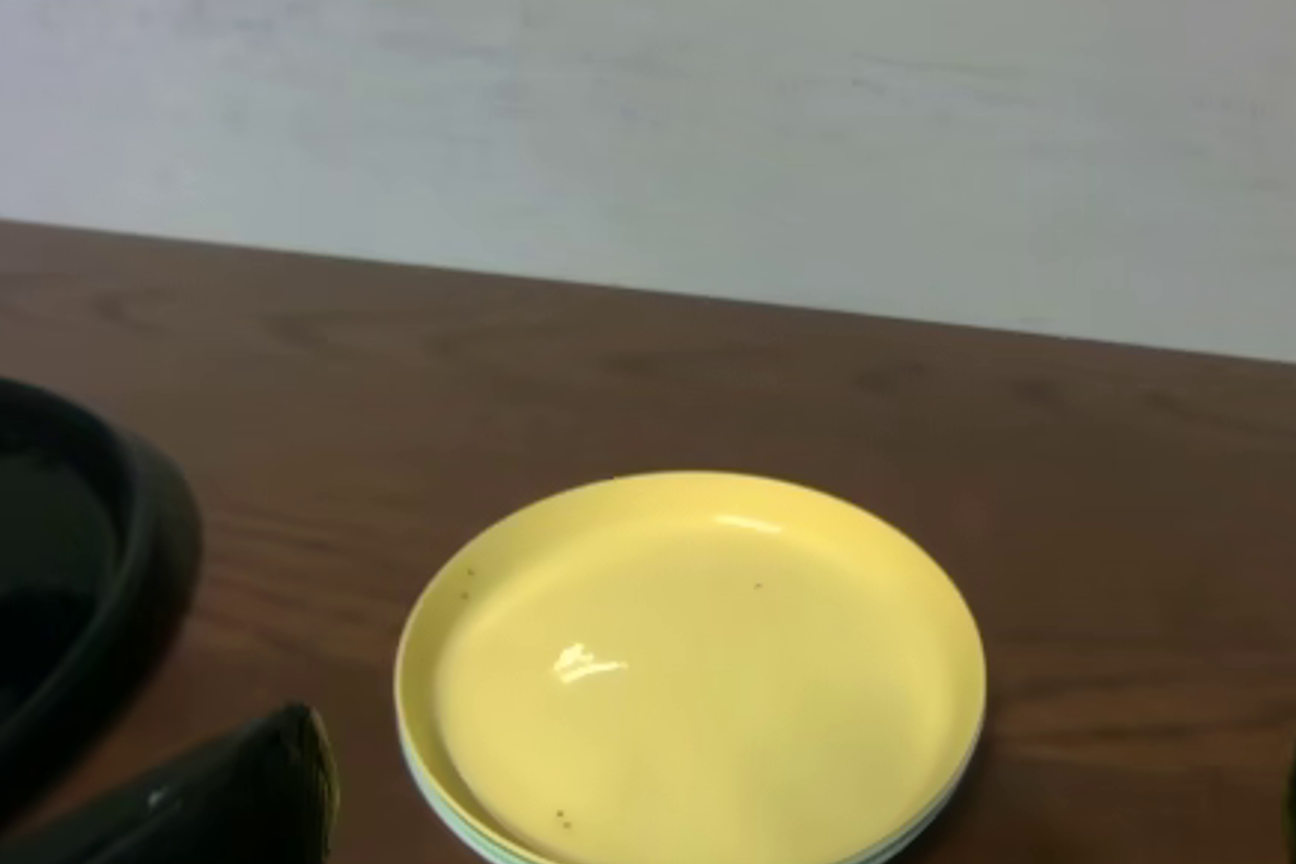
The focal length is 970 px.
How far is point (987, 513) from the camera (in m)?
0.437
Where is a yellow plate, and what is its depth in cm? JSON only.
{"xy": [689, 668], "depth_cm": 32.8}
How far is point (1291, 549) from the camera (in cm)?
43.2
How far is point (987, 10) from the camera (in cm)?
52.3
